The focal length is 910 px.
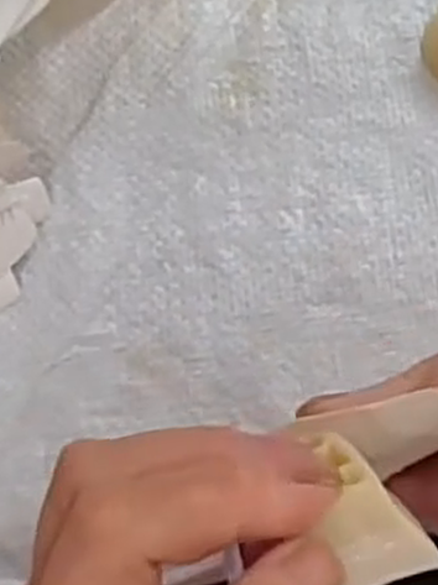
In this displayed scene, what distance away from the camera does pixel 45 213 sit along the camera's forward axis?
292mm

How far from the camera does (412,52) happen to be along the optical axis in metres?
0.30

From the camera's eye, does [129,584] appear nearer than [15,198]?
Yes

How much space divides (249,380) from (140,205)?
0.214 ft

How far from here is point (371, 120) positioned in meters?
0.30

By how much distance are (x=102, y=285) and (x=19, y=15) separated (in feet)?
0.30

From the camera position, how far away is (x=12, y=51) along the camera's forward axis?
30.5 centimetres

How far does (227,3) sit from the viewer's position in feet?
1.00

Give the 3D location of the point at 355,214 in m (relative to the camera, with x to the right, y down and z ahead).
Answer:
(0.045, -0.026, 0.298)

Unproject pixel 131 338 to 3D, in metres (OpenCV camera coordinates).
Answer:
(-0.027, 0.014, 0.291)

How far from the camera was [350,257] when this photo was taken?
0.967 feet

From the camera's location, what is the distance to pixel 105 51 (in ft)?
1.00

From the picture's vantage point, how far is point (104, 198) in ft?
0.97

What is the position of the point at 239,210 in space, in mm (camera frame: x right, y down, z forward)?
(7, -27, 298)

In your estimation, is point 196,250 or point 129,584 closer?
point 129,584

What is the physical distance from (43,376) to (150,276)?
45mm

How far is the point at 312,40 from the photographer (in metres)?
0.30

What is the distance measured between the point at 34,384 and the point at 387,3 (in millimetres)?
173

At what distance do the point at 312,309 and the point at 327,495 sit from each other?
0.11 meters

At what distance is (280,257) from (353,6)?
92mm
